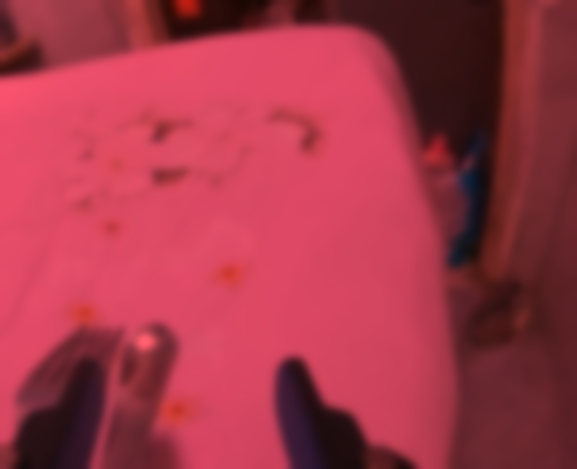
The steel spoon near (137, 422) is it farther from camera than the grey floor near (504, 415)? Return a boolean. False
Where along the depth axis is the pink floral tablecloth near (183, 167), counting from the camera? 27.6 centimetres.
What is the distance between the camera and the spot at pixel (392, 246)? 19.9 centimetres.
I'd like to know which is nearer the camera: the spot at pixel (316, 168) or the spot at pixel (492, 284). The spot at pixel (316, 168).
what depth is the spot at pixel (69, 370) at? 15.3 centimetres.
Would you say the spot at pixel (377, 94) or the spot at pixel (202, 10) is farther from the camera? The spot at pixel (202, 10).
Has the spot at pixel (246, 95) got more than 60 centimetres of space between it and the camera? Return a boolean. False
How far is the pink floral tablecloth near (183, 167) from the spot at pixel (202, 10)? 141.8 centimetres.
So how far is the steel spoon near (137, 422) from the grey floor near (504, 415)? 93.2 centimetres.
